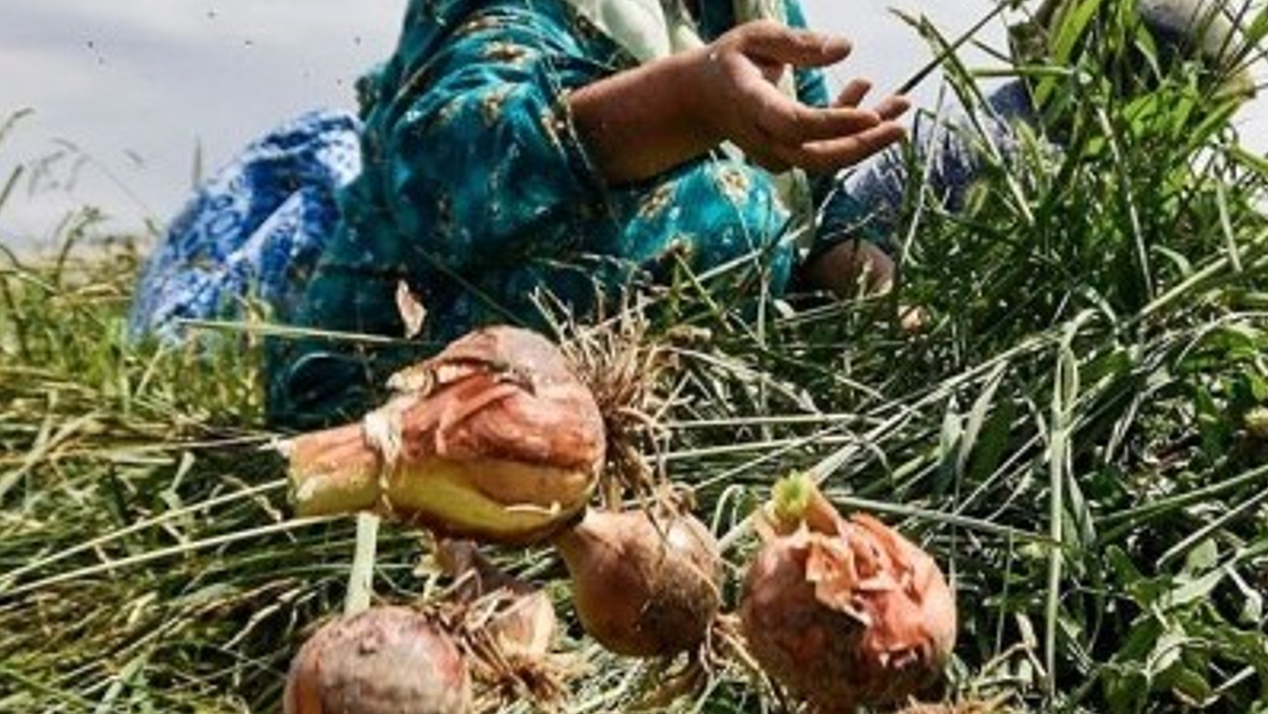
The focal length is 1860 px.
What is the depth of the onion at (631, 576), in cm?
73.8
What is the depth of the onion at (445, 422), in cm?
70.8
